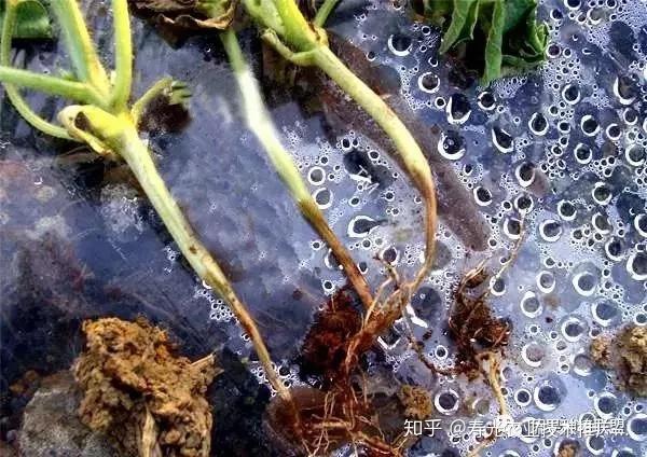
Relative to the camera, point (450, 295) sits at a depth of 41.1 cm.
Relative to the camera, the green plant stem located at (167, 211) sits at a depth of 38.0 cm.
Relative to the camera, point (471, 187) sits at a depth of 41.6 cm.
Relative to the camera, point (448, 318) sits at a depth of 40.9 cm.
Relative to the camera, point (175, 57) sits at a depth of 41.6 cm.
